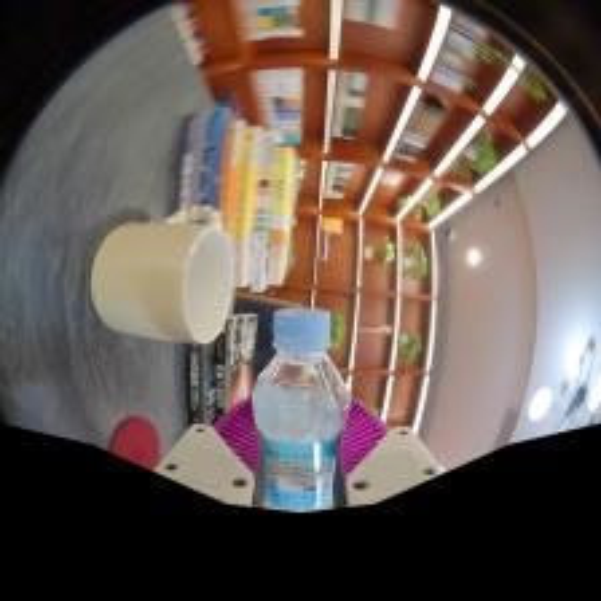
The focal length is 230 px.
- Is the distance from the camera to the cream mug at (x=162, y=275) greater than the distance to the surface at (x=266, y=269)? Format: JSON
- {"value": false}
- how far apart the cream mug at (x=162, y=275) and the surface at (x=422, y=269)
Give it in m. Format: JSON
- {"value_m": 2.469}
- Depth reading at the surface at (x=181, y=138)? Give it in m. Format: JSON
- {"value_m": 0.178}
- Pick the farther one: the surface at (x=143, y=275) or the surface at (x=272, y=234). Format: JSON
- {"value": "surface at (x=272, y=234)"}
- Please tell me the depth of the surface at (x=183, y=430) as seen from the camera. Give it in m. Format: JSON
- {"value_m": 0.254}
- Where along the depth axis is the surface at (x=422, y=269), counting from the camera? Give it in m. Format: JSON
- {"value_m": 2.178}
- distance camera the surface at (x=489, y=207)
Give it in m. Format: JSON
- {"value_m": 1.549}
